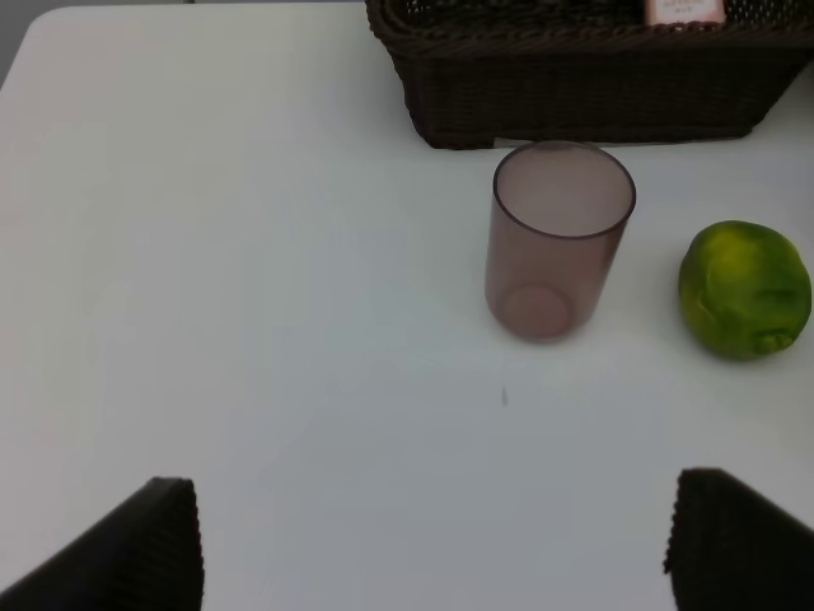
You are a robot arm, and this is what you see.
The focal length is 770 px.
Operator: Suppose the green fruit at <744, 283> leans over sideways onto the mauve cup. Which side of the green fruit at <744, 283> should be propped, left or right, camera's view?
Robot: left
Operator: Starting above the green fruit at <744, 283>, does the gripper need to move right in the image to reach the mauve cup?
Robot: no
